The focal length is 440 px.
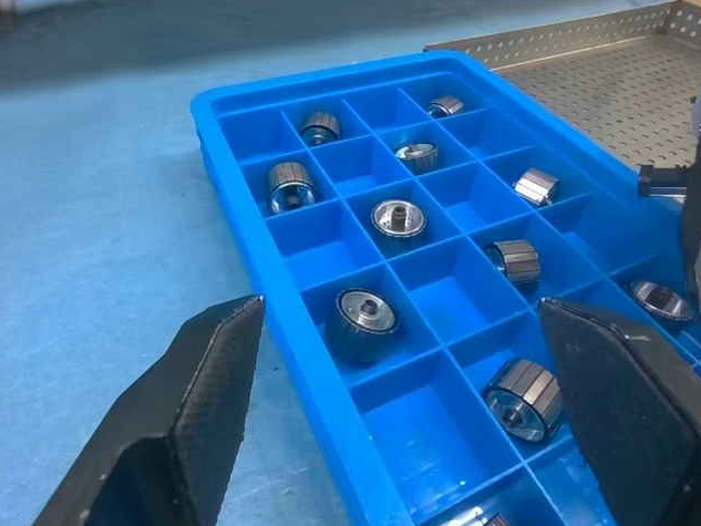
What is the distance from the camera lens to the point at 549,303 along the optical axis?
0.10m

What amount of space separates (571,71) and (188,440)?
565mm

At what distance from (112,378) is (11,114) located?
0.31 m

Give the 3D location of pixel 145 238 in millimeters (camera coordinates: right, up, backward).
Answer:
(-136, 16, -286)

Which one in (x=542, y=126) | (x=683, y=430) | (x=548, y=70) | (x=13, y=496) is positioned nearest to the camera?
(x=683, y=430)

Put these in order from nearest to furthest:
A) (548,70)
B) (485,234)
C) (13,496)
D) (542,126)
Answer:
(13,496) < (485,234) < (542,126) < (548,70)

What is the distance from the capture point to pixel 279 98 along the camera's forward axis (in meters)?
0.33

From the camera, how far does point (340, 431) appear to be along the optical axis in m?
0.16

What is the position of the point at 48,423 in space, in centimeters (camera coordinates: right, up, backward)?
(-14.5, -7.7, -20.4)

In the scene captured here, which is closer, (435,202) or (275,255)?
(275,255)

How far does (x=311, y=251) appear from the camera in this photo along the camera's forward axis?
27.5 centimetres

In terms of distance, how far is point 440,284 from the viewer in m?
0.26

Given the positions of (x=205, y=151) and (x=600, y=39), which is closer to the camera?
(x=205, y=151)

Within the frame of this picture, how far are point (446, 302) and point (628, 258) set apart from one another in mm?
122

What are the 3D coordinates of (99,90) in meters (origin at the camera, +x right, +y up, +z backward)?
(-0.243, 0.167, -0.414)

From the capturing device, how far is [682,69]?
1.670 feet

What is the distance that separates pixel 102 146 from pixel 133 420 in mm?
359

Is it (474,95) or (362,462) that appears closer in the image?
(362,462)

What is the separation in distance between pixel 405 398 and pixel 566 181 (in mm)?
194

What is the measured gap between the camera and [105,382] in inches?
8.62

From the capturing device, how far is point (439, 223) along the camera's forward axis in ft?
0.89

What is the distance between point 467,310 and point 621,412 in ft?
0.59

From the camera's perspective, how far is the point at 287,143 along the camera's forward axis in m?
0.33
